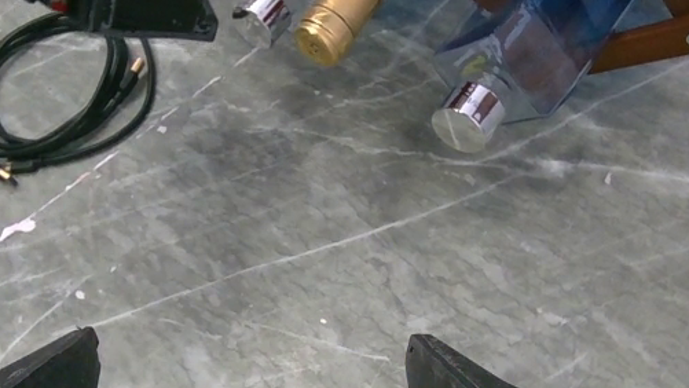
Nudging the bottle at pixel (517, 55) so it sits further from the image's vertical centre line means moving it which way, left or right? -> Right.
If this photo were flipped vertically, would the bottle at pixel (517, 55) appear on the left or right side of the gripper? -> Right.
